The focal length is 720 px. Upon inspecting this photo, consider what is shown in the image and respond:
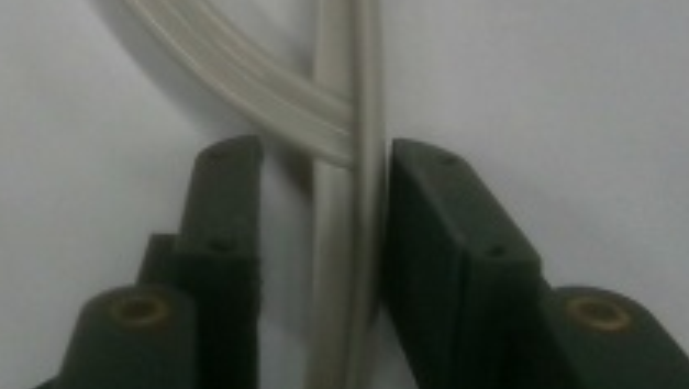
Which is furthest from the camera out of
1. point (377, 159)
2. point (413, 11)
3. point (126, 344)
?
point (413, 11)

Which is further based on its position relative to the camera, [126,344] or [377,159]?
[377,159]

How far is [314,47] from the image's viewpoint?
108mm

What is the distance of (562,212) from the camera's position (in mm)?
112

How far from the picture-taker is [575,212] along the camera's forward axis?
0.369ft

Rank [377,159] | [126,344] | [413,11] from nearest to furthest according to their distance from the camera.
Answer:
1. [126,344]
2. [377,159]
3. [413,11]

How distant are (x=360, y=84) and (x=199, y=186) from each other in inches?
1.46

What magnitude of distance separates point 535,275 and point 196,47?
0.059 metres

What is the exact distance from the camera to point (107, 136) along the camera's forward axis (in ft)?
0.354

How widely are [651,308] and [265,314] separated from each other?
57mm

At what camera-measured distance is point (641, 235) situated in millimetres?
113

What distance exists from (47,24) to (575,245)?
0.289ft

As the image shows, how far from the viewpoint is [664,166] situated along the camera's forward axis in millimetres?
114

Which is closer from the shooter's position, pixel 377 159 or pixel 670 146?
pixel 377 159

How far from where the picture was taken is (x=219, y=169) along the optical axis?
0.272 ft

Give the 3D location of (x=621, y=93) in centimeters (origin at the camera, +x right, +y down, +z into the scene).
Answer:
(4.2, -1.6, 11.5)

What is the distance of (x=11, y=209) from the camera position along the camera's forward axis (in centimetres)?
10.6

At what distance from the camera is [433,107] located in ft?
0.369

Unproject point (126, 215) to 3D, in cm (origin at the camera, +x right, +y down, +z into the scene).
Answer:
(-3.4, 0.3, 10.8)

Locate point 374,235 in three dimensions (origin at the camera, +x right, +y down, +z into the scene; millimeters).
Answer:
(3, 5, 89)

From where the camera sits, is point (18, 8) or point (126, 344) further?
point (18, 8)

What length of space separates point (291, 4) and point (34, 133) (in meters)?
0.045
